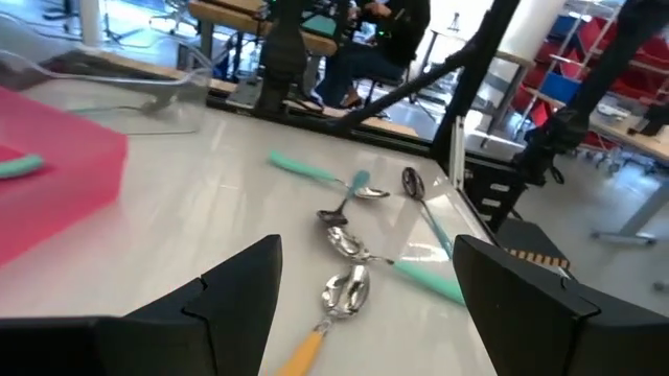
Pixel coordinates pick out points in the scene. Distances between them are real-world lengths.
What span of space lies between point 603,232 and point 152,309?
3.536m

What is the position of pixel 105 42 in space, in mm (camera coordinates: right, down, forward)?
(-2050, -1313, 2947)

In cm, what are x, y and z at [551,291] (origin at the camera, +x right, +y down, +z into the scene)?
(4.3, 2.0, 6.7)

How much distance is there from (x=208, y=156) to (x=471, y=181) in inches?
22.26

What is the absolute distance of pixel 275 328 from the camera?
0.933 ft

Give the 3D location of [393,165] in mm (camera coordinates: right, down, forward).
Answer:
(105, -49, 642)

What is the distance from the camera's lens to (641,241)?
2858 mm

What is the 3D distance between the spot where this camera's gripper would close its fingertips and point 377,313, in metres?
0.242

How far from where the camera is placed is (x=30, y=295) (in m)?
0.250

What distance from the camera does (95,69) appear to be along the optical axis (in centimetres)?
60.1

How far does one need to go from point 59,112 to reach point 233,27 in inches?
61.39

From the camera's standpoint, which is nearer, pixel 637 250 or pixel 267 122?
pixel 267 122

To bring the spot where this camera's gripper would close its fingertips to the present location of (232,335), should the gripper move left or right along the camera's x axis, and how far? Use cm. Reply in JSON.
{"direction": "left", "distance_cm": 3.2}

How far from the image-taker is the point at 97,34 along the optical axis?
2874mm

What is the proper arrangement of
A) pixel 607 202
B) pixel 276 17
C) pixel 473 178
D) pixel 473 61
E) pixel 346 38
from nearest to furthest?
pixel 276 17
pixel 473 61
pixel 473 178
pixel 346 38
pixel 607 202

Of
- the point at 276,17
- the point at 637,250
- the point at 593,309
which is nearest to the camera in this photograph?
the point at 593,309

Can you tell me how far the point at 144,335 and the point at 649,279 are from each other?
129.24 inches

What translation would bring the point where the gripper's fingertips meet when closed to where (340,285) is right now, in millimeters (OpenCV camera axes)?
(-8, 73, 221)

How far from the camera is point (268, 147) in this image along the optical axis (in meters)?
0.557

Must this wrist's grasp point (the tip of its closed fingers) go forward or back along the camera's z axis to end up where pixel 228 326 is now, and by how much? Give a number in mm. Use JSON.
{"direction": "back", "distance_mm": 43}

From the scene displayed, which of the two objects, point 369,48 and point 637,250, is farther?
point 637,250

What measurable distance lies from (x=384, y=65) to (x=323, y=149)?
6.239 feet

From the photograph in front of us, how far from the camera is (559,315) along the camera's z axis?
0.205 ft

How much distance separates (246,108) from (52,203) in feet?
1.312

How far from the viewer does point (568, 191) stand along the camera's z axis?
11.166 feet

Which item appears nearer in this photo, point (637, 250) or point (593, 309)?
point (593, 309)

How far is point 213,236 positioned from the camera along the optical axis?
1.163ft
